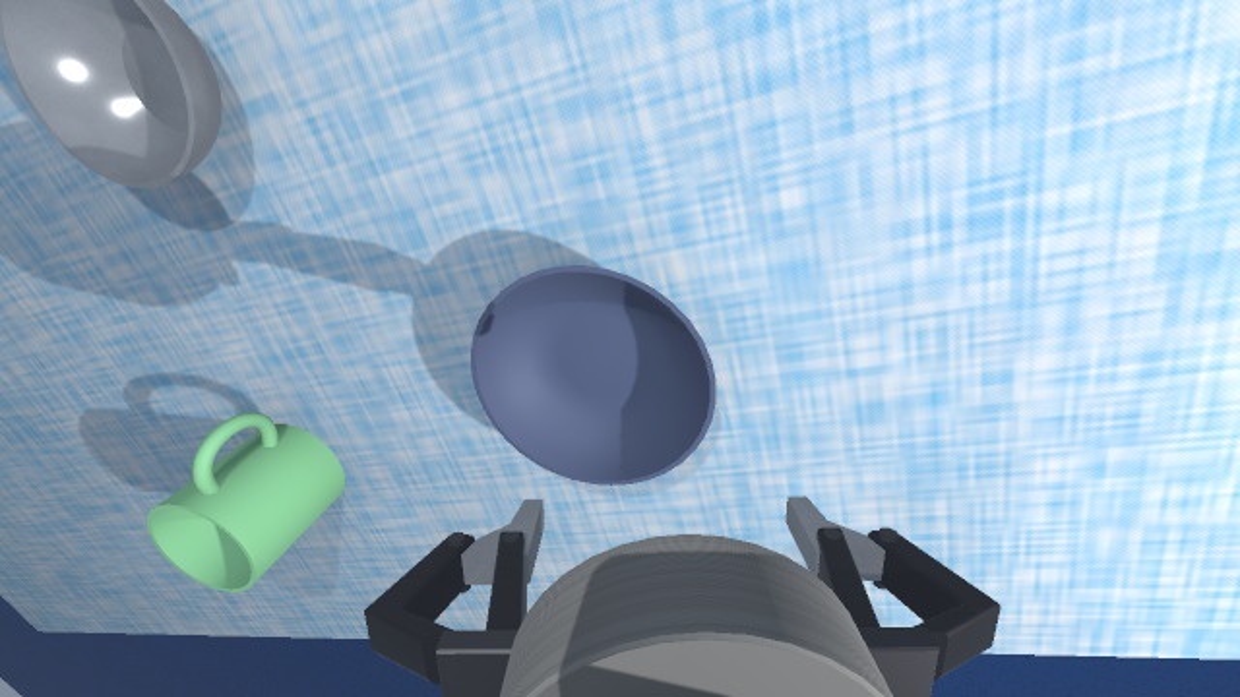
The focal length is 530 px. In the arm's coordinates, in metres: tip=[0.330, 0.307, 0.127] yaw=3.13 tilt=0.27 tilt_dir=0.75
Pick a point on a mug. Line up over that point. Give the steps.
Mug: pixel (245, 502)
Spot straight below the gripper: (694, 351)
Offset right in the image: about -0.272 m
Offset up in the image: about -0.107 m
Image right, in the arm's axes = (cos(yaw), sin(yaw)) = (cos(3.13), sin(3.13)) = (-1.000, 0.012)
Image up, in the arm's axes = (-sin(yaw), cos(yaw)) = (-0.012, -1.000)
Move = offset right * image right + offset up * image up = -0.272 * (-1.000, 0.012) + (-0.107) * (-0.012, -1.000) = (0.273, 0.104) m
New position = tip + move = (0.330, 0.307) + (0.273, 0.104) = (0.603, 0.411) m
Distance to move = sqrt(0.273^2 + 0.104^2) = 0.292 m
Already lined up (within 0.02 m)? 0.292 >= 0.02, so no
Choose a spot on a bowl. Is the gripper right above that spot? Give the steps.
Bowl: pixel (593, 374)
Spot straight below the gripper: (694, 351)
Offset right in the image: about -0.059 m
Offset up in the image: about -0.029 m
Image right, in the arm's axes = (cos(yaw), sin(yaw)) = (cos(3.13), sin(3.13)) = (-1.000, 0.012)
Image up, in the arm's axes = (-sin(yaw), cos(yaw)) = (-0.012, -1.000)
Move = offset right * image right + offset up * image up = -0.059 * (-1.000, 0.012) + (-0.029) * (-0.012, -1.000) = (0.059, 0.028) m
New position = tip + move = (0.330, 0.307) + (0.059, 0.028) = (0.389, 0.335) m
Distance to move = sqrt(0.059^2 + 0.028^2) = 0.065 m
Lined up (within 0.02 m)? 0.065 >= 0.02, so no
